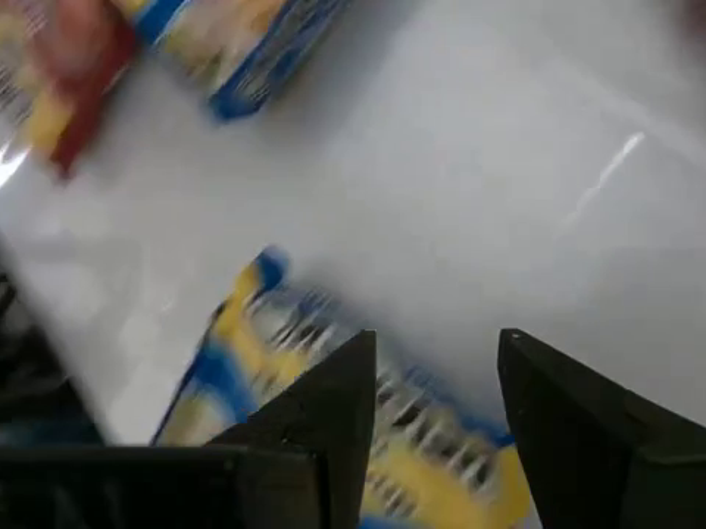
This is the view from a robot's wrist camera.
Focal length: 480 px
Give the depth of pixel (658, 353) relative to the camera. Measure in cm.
13.0 cm.
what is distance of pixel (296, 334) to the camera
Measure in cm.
15.9 cm.
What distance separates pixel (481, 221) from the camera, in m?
0.160 m.
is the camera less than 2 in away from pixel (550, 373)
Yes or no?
No.
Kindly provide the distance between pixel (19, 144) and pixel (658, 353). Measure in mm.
385 mm.
